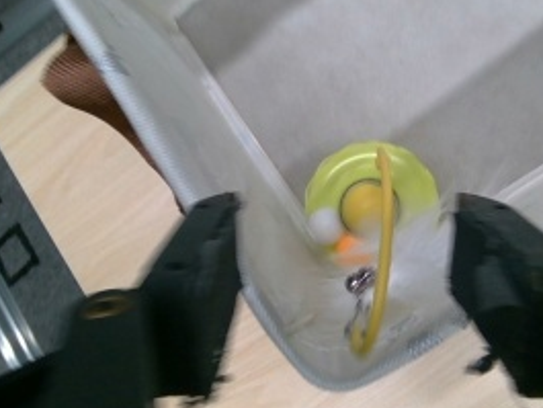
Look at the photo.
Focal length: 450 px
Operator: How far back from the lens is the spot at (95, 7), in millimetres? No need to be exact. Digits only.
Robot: 204
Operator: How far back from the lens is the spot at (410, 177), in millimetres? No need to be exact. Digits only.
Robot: 287
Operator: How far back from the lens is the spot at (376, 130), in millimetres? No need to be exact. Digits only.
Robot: 325
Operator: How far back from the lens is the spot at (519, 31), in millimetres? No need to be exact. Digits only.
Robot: 302
